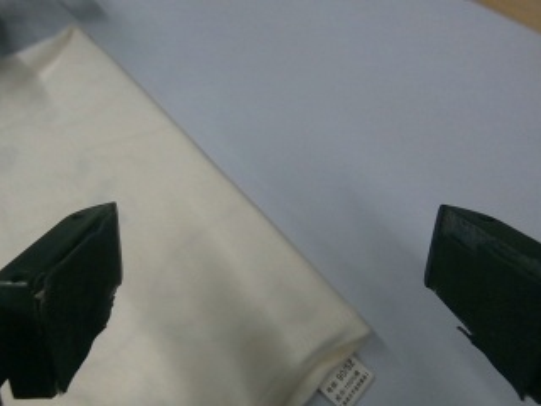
nearer the camera, the small white label at (345, 378) or the spot at pixel (80, 142) = small white label at (345, 378)
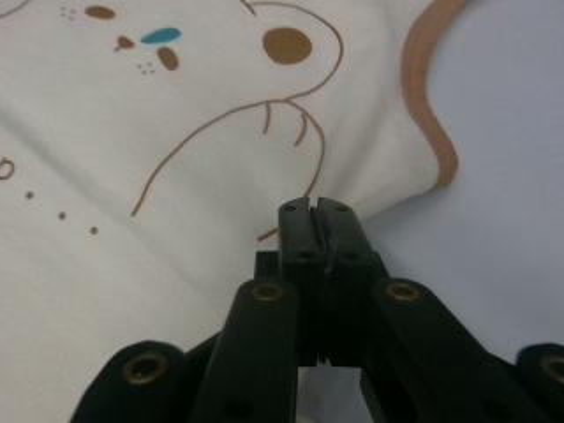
nearer the camera, the spot at pixel (499, 207) or the spot at pixel (120, 328) = spot at pixel (120, 328)
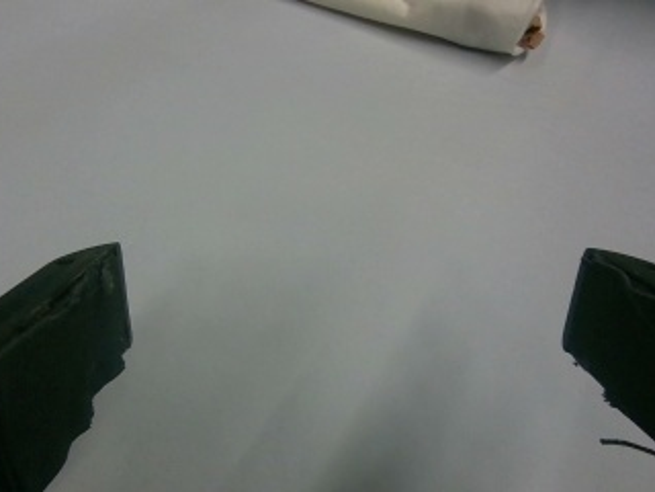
nearer the camera, the spot at pixel (29, 208) or the spot at pixel (516, 449) = spot at pixel (516, 449)
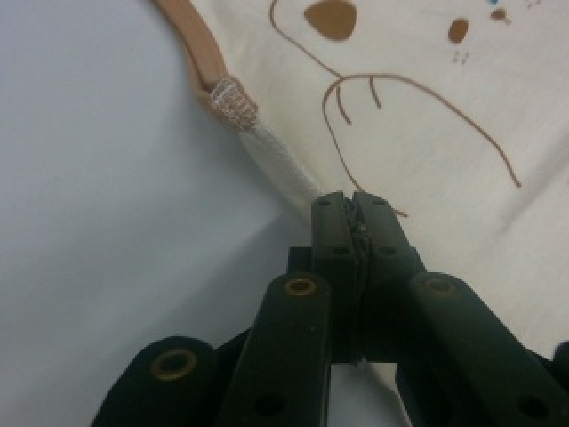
nearer the camera, the spot at pixel (237, 280) or the spot at pixel (36, 104) = spot at pixel (237, 280)
